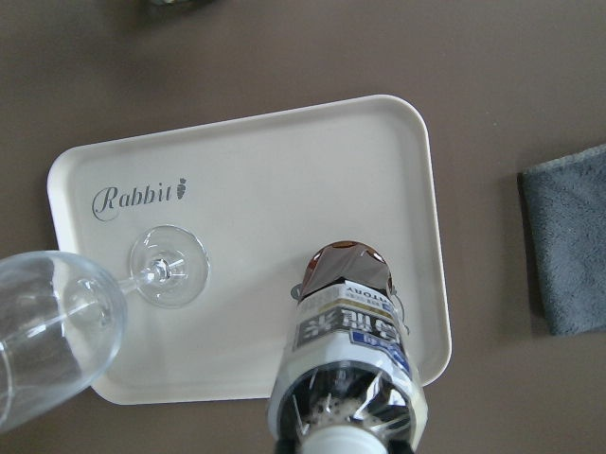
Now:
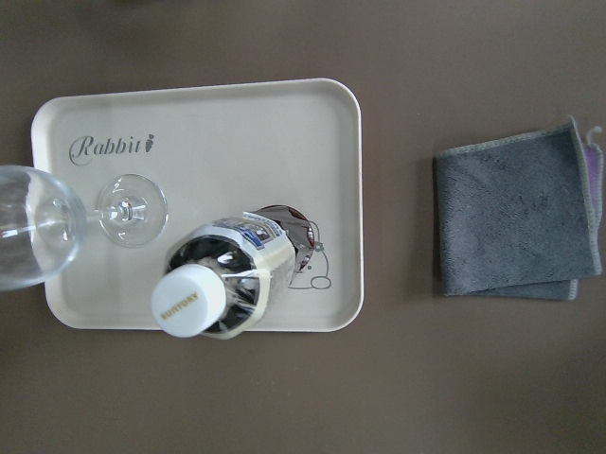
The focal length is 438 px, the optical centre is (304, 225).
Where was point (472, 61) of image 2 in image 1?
[558, 54]
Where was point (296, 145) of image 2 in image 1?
[353, 174]
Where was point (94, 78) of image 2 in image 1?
[111, 121]
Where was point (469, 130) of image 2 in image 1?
[560, 137]
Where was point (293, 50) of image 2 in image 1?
[338, 65]
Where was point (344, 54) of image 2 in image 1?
[400, 63]
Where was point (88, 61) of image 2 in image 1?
[102, 102]
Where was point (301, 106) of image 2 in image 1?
[354, 129]
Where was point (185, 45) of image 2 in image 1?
[211, 73]
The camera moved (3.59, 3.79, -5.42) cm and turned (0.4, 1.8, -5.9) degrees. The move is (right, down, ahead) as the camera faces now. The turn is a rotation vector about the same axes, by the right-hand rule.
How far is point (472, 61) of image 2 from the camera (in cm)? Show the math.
In image 1: (558, 54)
Lens distortion: small
Corrected for the turn = (558, 54) rotated by (-0.4, -1.8, 5.9) degrees = (555, 86)
Disparity in x = 555 - 472 = 83 px
Pixels from centre = 555 - 304 = 251 px
Depth = (focal length * move right - pixels from centre * move ahead) / disparity = (438 * 3.59 - 251 * (-5.42)) / 83 = (1572.42 - (-1360.42)) / 83 = 2932.84 / 83 = 35.3 cm
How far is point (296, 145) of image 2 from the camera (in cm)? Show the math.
In image 1: (353, 174)
Lens distortion: small
Corrected for the turn = (353, 174) rotated by (-0.4, -1.8, 5.9) degrees = (344, 182)
Disparity in x = 344 - 296 = 48 px
Pixels from centre = 344 - 304 = 40 px
Depth = (focal length * move right - pixels from centre * move ahead) / disparity = (438 * 3.59 - 40 * (-5.42)) / 48 = (1572.42 - (-216.8)) / 48 = 1789.22 / 48 = 37.3 cm
